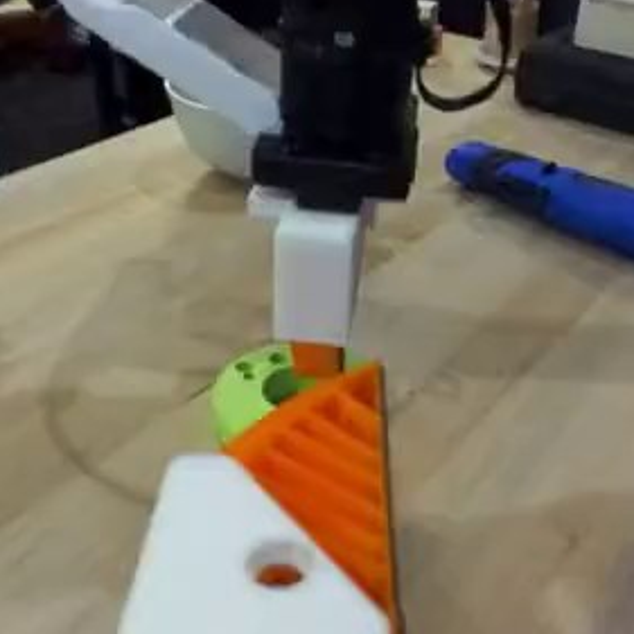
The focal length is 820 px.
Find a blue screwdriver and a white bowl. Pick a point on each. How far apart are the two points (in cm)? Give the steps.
Blue screwdriver: at (626, 219), depth: about 57.6 cm
White bowl: at (219, 141), depth: about 61.7 cm
Difference in the image plane: about 30.0 cm
Depth difference = 61.7 - 57.6 = 4.1 cm
Straight-line distance = sqrt(difference in the image plane^2 + depth difference^2) = sqrt(30.0^2 + 4.1^2) = 30.3 cm
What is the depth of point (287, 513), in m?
0.145
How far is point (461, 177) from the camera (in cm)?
66.6
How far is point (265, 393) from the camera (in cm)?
43.2
